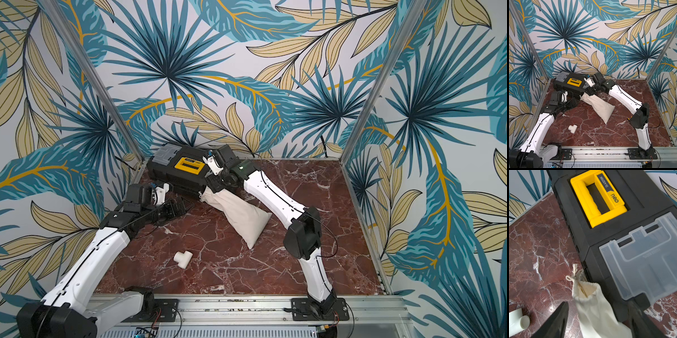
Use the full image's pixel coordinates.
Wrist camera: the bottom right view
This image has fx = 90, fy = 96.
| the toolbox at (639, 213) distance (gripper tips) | 15 centimeters |
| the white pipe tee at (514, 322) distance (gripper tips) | 32 centimeters |
